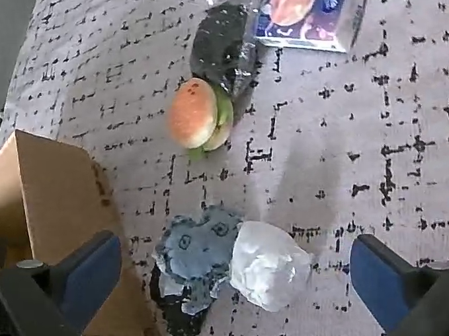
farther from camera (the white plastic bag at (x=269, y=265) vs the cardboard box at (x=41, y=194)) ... the cardboard box
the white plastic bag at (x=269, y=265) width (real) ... 4.5 centimeters
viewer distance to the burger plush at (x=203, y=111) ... 33.3 centimeters
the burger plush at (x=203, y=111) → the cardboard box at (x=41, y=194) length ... 14.1 centimeters
